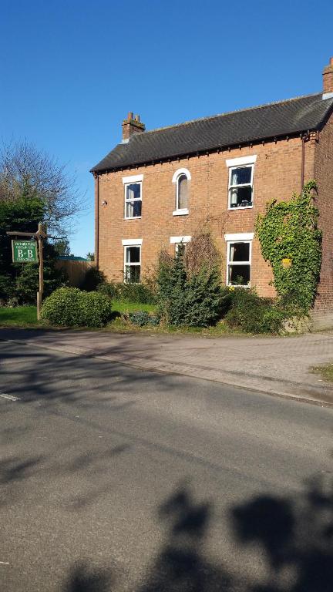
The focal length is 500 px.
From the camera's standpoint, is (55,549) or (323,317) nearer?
(55,549)

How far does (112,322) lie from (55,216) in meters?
22.6

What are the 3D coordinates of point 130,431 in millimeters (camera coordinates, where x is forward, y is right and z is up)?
(5598, -403, -1521)

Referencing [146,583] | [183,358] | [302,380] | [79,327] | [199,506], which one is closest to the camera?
[146,583]

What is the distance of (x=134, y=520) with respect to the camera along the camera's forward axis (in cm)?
358

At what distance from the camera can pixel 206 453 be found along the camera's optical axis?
4.97 meters

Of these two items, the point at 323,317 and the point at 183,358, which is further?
the point at 323,317

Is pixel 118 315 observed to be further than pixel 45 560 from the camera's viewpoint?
Yes

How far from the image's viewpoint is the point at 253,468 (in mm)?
4617

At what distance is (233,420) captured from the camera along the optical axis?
6168 mm

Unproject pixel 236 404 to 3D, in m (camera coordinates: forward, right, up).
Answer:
(7.04, 0.99, -1.53)

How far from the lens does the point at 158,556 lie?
3.14m

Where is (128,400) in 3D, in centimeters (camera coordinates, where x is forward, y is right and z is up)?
(702, -54, -147)

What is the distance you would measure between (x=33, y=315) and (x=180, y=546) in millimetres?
16023

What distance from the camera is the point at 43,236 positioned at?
707 inches

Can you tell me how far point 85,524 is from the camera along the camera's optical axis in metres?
3.51

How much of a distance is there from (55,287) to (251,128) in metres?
10.4

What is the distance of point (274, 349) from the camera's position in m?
12.4

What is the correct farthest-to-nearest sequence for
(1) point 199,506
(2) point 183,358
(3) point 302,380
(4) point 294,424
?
(2) point 183,358 → (3) point 302,380 → (4) point 294,424 → (1) point 199,506

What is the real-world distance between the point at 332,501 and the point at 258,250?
48.8 feet

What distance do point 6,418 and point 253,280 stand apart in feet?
44.6

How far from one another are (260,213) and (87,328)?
7598 mm

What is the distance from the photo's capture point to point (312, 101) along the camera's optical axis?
1866 cm
